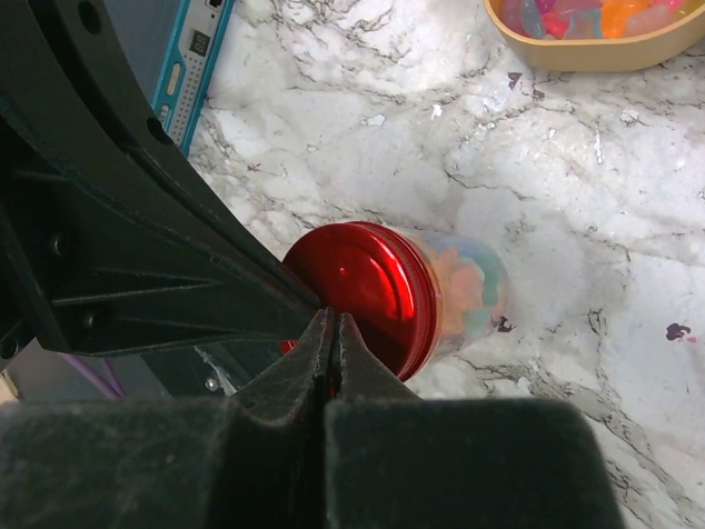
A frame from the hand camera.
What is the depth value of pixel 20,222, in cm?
11.1
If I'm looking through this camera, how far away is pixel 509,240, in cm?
24.1
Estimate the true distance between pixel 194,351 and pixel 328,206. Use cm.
18.5
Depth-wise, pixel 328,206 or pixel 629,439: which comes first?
pixel 629,439
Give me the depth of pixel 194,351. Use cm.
38.0
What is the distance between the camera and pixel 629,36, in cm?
18.8
